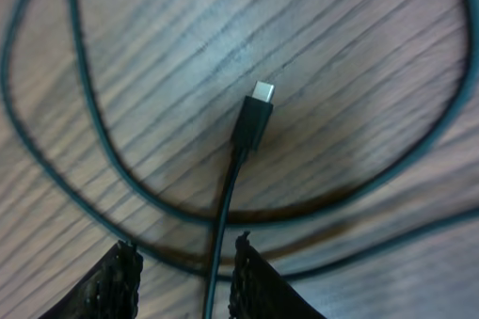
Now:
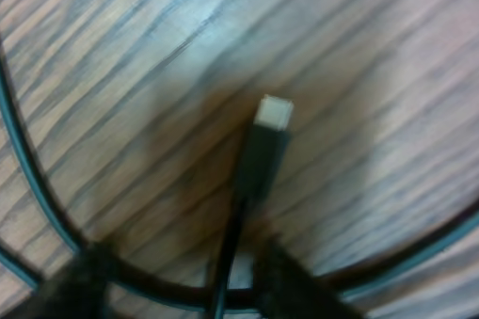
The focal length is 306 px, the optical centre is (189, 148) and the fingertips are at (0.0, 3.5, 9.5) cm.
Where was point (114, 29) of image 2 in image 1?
[157, 37]
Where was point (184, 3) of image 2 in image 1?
[204, 19]
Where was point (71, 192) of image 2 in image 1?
[125, 144]
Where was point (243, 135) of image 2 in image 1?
[242, 106]
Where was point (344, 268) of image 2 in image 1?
[305, 203]
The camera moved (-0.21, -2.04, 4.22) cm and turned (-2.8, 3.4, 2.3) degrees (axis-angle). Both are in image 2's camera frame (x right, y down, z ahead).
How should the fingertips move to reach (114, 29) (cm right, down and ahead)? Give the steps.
In image 1: (157, 37)
Lens distortion: small
With the camera's turn undone = (157, 37) rotated by (2.8, -3.4, -2.3) degrees = (133, 21)
Disparity in x = 133 - 114 = 19 px
Pixels from centre = 133 - 189 = -56 px
Depth = (focal length × move right - pixels from centre × move ahead) / disparity = (306 × (-0.21) - (-56) × 4.22) / 19 = (-64.26 - (-236.32)) / 19 = 172.06 / 19 = 9.1 cm
Right of the camera = (x - centre x) × depth / focal length = (114 - 189) × 9.1 / 306 = -2.2 cm
Down from the camera = (y - centre y) × depth / focal length = (29 - 148) × 9.1 / 306 = -3.5 cm
Offset = (right, down, depth) - fingertips = (-2.2, -3.5, 9.1) - (0.0, 3.5, 9.5) = (-2.2, -7.0, -0.4) cm
Between the fingers? no
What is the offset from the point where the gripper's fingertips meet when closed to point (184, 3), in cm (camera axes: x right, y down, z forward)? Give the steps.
In image 1: (204, 19)
Lens distortion: small
With the camera's turn undone = (204, 19) rotated by (2.8, -3.4, -2.3) degrees = (180, 1)
Disparity in x = 180 - 184 = -4 px, too small to triangulate
Depth ≈ 8.6 cm
Right of the camera = (x - centre x) × depth / focal length = (184 - 189) × 8.6 / 306 = -0.1 cm
Down from the camera = (y - centre y) × depth / focal length = (3 - 148) × 8.6 / 306 = -4.1 cm
Offset = (right, down, depth) - fingertips = (-0.1, -4.1, 8.6) - (0.0, 3.5, 9.5) = (-0.1, -7.6, -0.9) cm
Between the fingers? no
